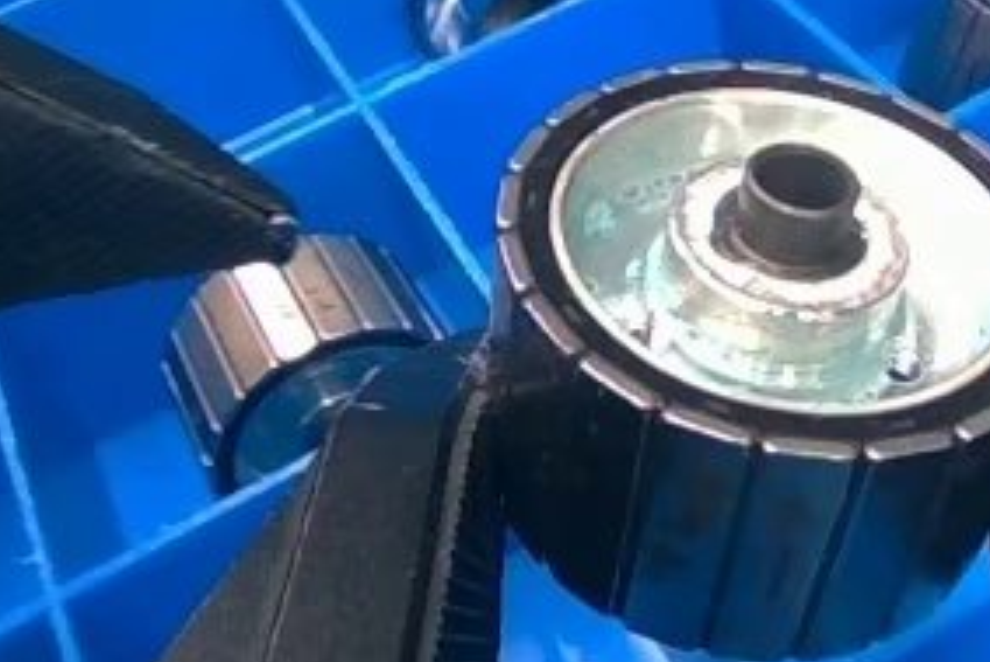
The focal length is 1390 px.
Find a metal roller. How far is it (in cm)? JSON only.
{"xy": [788, 302], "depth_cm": 8.2}
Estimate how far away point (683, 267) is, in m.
0.08
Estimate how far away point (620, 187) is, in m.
0.09
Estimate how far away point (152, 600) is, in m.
0.14
